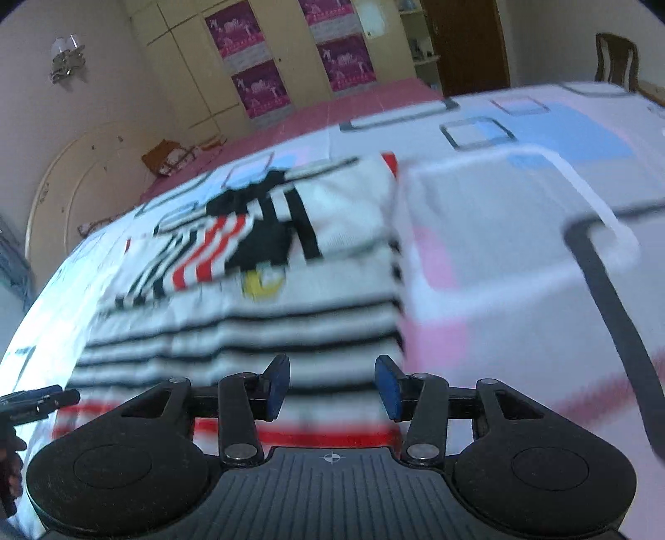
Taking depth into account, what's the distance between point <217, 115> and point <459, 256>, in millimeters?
approx. 2805 millimeters
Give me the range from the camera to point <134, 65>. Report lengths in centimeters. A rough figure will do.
approx. 164 centimeters
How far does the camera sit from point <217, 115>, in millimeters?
approx. 2332 millimeters
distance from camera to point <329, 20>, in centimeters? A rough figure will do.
approx. 181 centimeters
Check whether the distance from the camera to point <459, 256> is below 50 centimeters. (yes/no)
yes
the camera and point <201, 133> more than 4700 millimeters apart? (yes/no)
no
